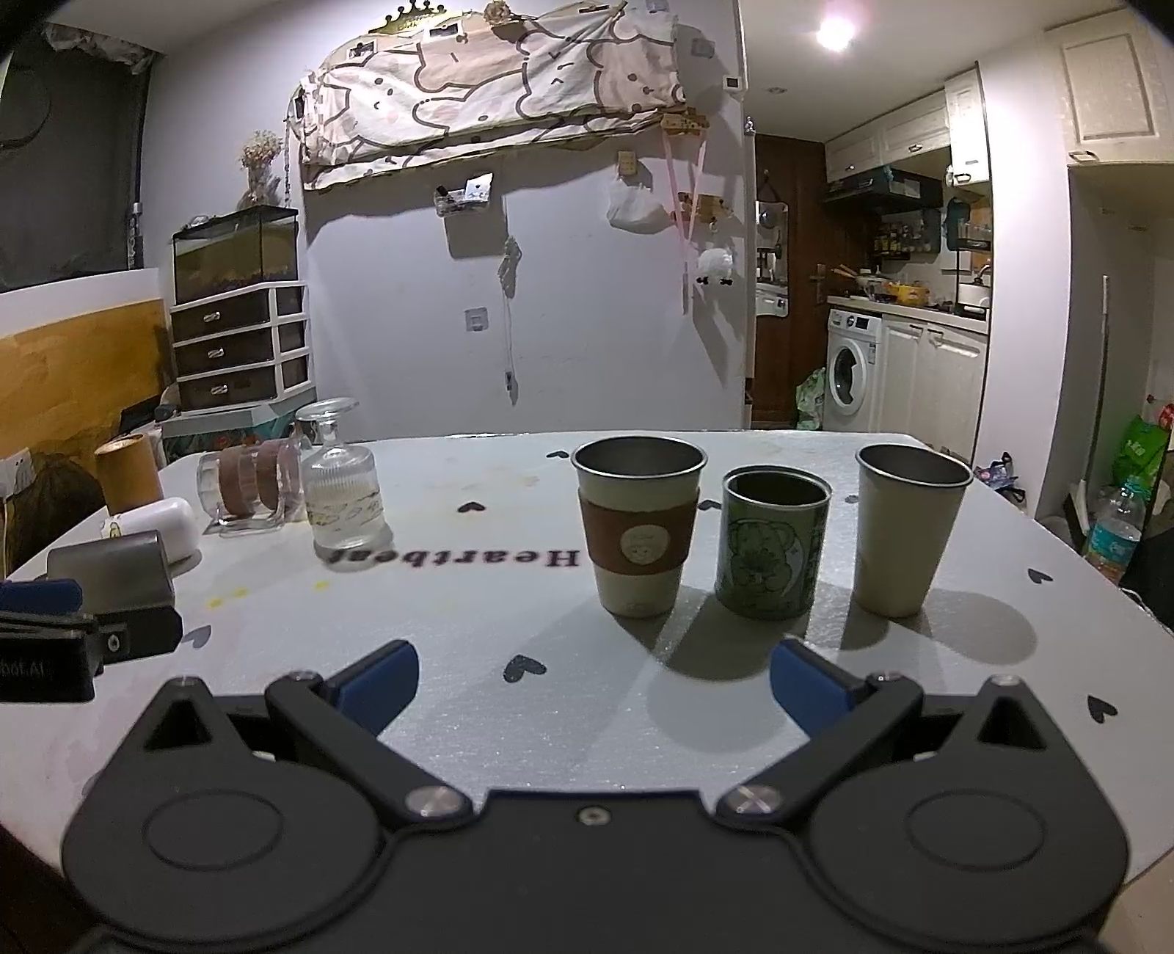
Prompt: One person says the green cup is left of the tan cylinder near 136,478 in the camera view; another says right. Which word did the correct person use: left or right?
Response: right

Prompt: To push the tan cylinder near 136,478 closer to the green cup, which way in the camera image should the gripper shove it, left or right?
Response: right

